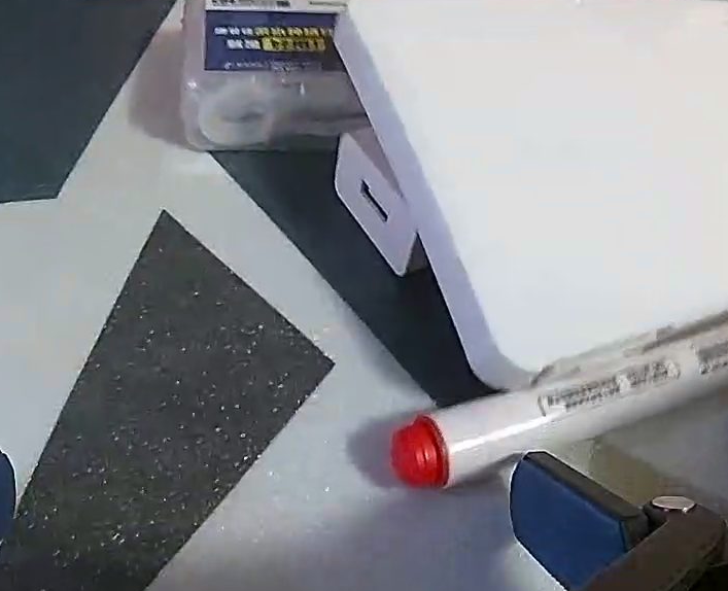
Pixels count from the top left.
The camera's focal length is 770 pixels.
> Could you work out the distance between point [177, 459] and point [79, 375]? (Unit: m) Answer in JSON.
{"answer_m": 0.031}
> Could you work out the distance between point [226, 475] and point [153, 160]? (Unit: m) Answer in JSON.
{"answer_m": 0.097}
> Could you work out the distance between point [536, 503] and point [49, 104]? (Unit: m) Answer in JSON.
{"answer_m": 0.182}
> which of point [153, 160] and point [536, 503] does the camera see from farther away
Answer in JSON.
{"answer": "point [153, 160]"}
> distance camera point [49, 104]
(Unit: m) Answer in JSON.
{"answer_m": 0.220}
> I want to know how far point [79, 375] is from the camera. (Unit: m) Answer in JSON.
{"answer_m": 0.167}
